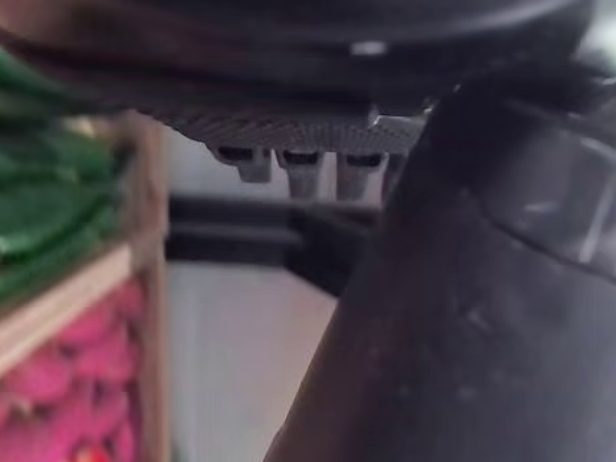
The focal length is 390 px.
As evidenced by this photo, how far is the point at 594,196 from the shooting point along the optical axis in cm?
4.6

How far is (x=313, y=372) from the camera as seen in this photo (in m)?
0.061

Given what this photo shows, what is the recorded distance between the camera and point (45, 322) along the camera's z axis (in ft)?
1.193

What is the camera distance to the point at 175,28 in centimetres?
4.6

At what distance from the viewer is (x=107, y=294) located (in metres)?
0.453

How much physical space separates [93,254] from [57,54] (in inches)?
16.47

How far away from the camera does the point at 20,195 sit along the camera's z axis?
34.2 centimetres

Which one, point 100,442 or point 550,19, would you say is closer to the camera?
point 550,19

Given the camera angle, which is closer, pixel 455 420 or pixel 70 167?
pixel 455 420

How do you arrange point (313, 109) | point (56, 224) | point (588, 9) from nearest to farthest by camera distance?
point (588, 9), point (313, 109), point (56, 224)

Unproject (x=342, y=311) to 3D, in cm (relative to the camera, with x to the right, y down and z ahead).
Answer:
(0.5, 1.2, 6.0)

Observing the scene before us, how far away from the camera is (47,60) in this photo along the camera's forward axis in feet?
0.175

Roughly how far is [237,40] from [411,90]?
0.023 meters

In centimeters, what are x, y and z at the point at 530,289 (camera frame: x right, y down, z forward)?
(2.7, 0.7, 4.6)

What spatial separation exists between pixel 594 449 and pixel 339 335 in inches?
1.34

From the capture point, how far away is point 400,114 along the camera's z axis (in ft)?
0.203

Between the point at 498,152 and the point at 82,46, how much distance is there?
2.12 inches

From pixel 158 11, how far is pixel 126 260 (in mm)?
474

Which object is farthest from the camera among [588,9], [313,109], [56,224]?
[56,224]

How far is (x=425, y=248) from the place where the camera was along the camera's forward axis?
0.170 ft

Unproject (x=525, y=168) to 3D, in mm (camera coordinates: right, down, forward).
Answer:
(28, -8, 49)

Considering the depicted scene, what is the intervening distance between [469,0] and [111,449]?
56.8 centimetres
